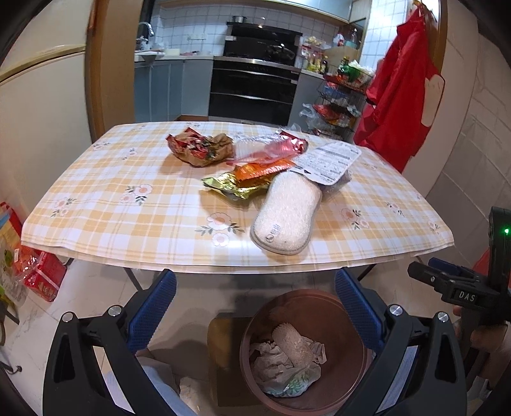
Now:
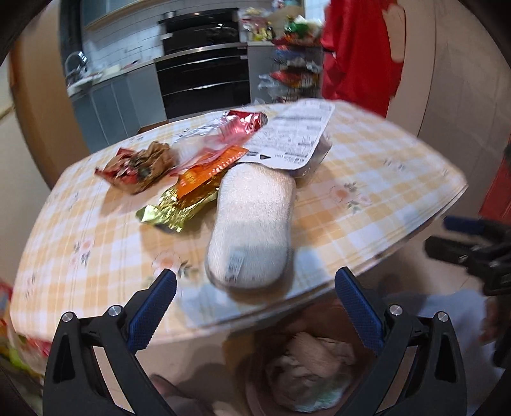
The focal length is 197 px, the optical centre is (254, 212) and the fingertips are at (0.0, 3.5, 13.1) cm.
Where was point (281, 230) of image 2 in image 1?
[308, 219]
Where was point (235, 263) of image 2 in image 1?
[276, 229]
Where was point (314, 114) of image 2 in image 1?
[345, 154]
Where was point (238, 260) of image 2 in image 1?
[278, 228]
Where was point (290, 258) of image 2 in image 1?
[308, 240]
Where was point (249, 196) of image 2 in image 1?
[292, 192]
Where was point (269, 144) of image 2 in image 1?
[310, 165]
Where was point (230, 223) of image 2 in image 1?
[276, 205]
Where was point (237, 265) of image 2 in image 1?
[276, 231]
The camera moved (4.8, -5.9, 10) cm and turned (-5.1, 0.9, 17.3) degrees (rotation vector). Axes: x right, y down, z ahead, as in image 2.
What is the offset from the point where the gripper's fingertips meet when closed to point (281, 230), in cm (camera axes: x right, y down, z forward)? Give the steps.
Match in image 1: (308, 219)
Lens distortion: small
With the camera's turn undone = (308, 219) rotated by (5.1, -0.9, -17.3) degrees = (302, 186)
Shift in y = 186 - 230 = -44 px
Pixels from centre = 186 - 212 = -26 px
Depth = (focal length * move down - pixels from centre * move ahead) / shift = (197 * (-5.9) - (-26) * 10) / (-44) = (-1162.3 - (-260)) / (-44) = -902.3 / (-44) = 20.5 cm
Right of the camera = (x - centre x) * depth / focal length = (281 - 254) * 20.5 / 197 = 2.8 cm
Down from the camera = (y - centre y) * depth / focal length = (230 - 212) * 20.5 / 197 = 1.9 cm
From the fingertips = (right, down, depth) - fingertips = (2.8, 1.9, 20.5) - (0.0, 3.5, 13.1) = (2.8, -1.6, 7.4) cm
Between the fingers? no
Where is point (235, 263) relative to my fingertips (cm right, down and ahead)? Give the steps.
Match in image 1: (276, 229)
Lens distortion: small
With the camera's turn undone = (276, 229) rotated by (5.1, -0.9, -17.3) degrees = (274, 205)
Shift in y = 205 - 263 = -58 px
Pixels from centre = 205 - 212 = -7 px
Depth = (focal length * move down - pixels from centre * move ahead) / shift = (197 * (-5.9) - (-7) * 10) / (-58) = (-1162.3 - (-70)) / (-58) = -1092.3 / (-58) = 18.8 cm
Right of the camera = (x - centre x) * depth / focal length = (235 - 254) * 18.8 / 197 = -1.8 cm
Down from the camera = (y - centre y) * depth / focal length = (263 - 212) * 18.8 / 197 = 4.9 cm
From the fingertips = (right, down, depth) - fingertips = (-1.8, 4.9, 18.8) - (0.0, 3.5, 13.1) = (-1.8, 1.4, 5.7) cm
Between the fingers? no
